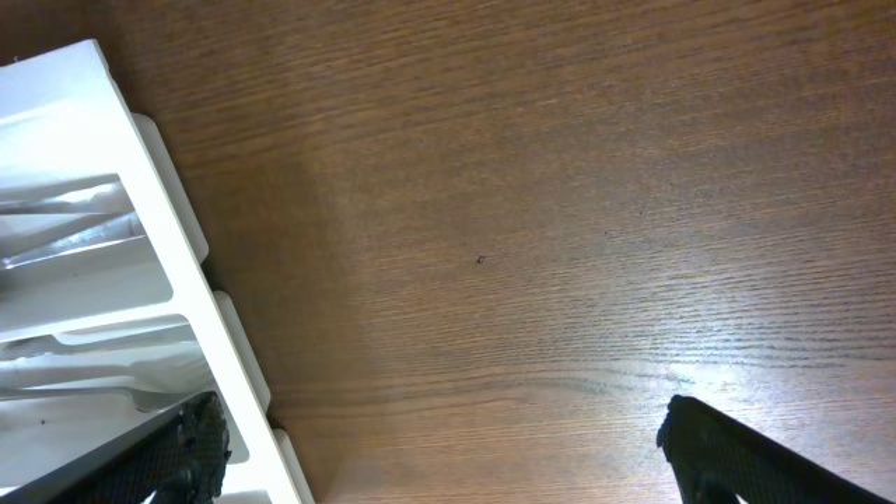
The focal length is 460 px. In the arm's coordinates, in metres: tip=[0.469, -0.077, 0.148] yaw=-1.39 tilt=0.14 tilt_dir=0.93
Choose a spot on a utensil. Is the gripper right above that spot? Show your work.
Utensil: pixel (119, 230)
Where the gripper would land: (474, 221)
Gap right in the picture ≈ -0.204 m
Gap up in the picture ≈ -0.008 m
Picture right, in the arm's axes = (cos(yaw), sin(yaw)) = (cos(-1.39), sin(-1.39)) = (0.180, -0.984)
Picture up, in the arm's axes = (-sin(yaw), cos(yaw)) = (0.984, 0.180)
Move = gap right × picture right + gap up × picture up = -0.204 × (0.180, -0.984) + (-0.008) × (0.984, 0.180) = (-0.045, 0.199) m
Target = tip + move = (0.469, -0.077) + (-0.045, 0.199) = (0.424, 0.122) m
Length of the move = √((-0.045)² + 0.199²) = 0.204 m
Lined up (within 0.02 m)? 0.204 ≥ 0.02, so no
